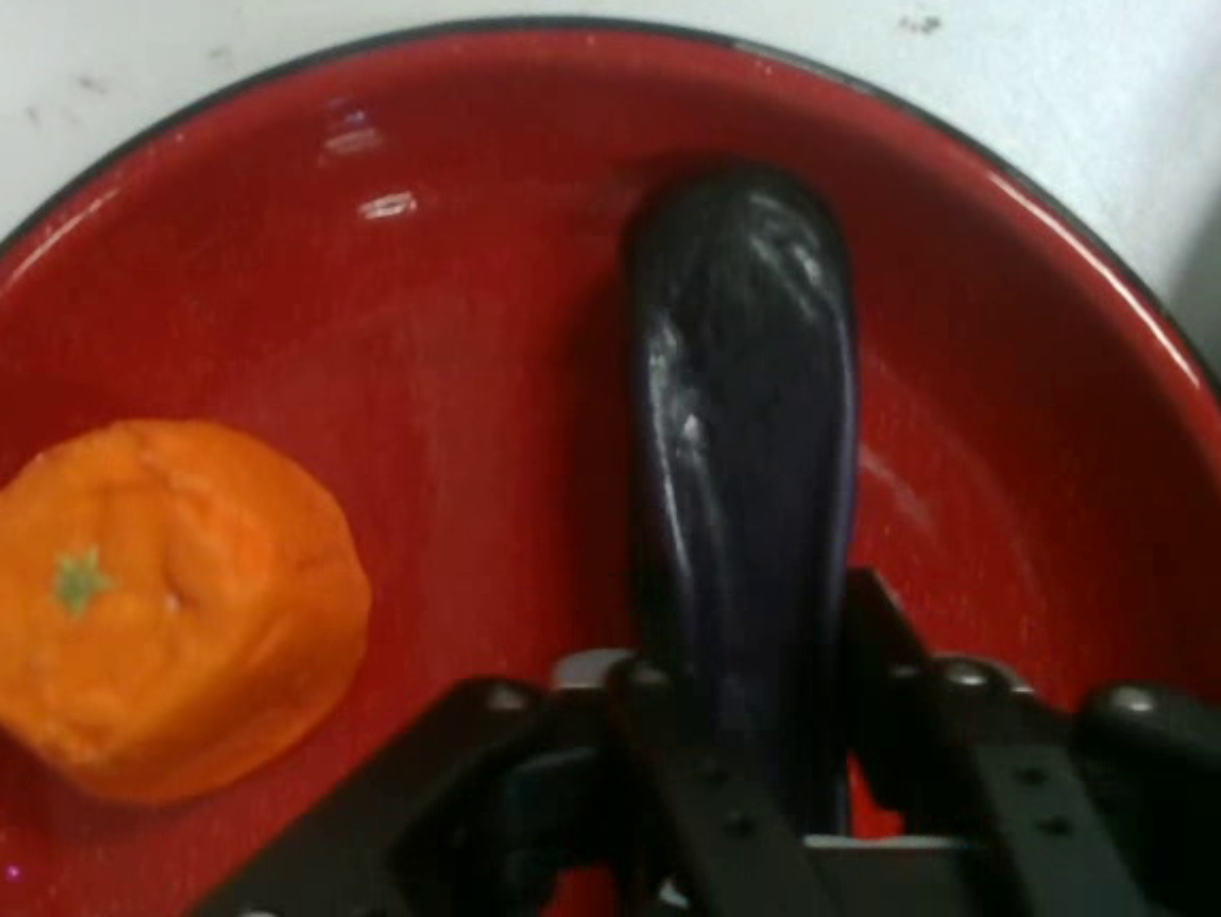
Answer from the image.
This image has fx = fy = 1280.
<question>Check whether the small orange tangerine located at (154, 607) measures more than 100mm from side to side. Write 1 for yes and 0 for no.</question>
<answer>0</answer>
